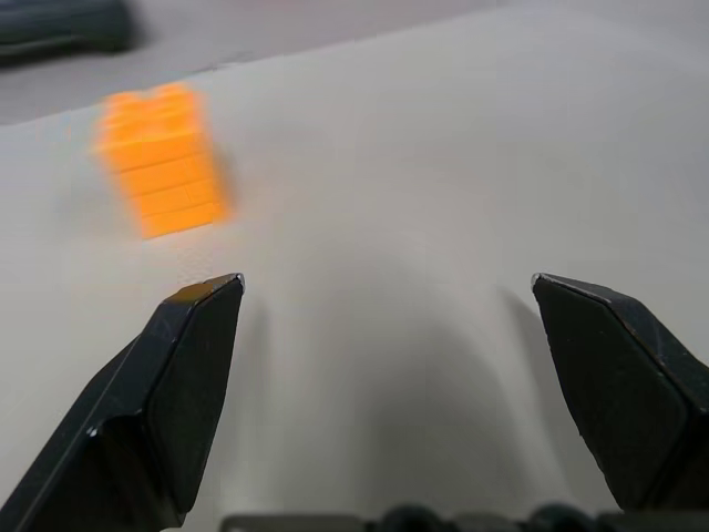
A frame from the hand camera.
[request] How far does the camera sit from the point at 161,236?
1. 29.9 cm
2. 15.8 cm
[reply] 2
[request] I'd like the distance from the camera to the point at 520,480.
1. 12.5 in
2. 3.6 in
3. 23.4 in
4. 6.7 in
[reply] 2
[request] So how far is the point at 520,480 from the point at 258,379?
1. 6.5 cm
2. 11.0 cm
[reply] 1
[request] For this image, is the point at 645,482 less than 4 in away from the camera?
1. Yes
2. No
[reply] 1
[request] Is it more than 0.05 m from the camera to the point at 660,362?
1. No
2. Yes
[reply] 2
